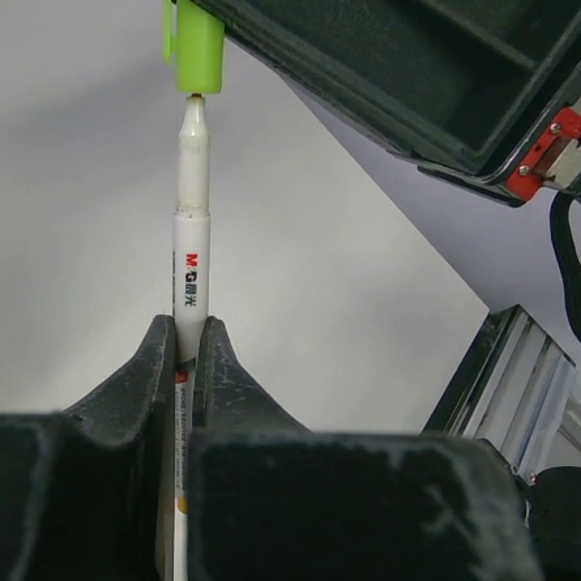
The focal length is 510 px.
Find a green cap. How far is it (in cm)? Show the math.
Pixel: (200, 33)
Edge pixels: (193, 3), (193, 92)
Span in the image = 92 − 3 = 89 px
True span ≈ 1.9 cm
Distance from the camera = focal length × true span ÷ span in the image = 510 × 1.9 ÷ 89 = 10.9 cm
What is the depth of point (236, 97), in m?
0.528
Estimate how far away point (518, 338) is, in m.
0.560
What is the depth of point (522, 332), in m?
0.569
